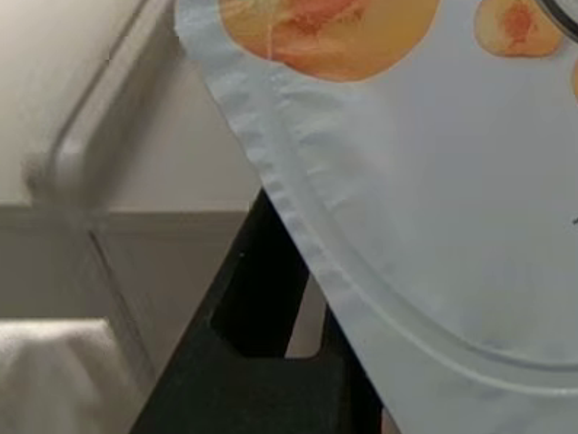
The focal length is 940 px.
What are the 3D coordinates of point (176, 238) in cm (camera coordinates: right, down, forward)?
(-5.6, 1.0, 52.7)

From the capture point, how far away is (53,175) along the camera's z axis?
519 millimetres

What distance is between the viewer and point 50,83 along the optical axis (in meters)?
0.618

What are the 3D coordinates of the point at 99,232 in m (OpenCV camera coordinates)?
(-0.096, 0.006, 0.535)

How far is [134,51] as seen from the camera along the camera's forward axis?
1.903ft

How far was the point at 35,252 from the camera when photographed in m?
0.564

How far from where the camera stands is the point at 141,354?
630 mm

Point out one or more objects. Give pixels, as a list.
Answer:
- peach-lidded cup (571, 75)

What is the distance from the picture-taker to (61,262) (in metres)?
0.569

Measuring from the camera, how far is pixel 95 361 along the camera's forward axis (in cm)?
83.8

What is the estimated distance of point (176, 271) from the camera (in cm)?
54.7
